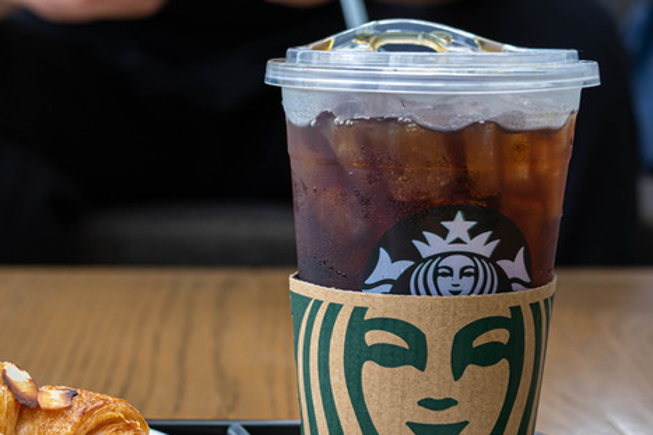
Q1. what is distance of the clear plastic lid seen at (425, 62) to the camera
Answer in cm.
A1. 47.6 centimeters

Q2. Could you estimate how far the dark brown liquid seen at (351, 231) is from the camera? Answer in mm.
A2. 482 millimeters

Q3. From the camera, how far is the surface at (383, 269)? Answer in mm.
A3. 478 millimeters

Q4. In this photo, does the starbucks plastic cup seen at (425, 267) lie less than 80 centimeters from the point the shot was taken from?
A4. yep

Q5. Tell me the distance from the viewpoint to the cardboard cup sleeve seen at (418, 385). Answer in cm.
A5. 48.3 centimeters

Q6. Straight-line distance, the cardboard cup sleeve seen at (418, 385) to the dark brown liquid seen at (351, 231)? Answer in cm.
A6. 5.1 centimeters

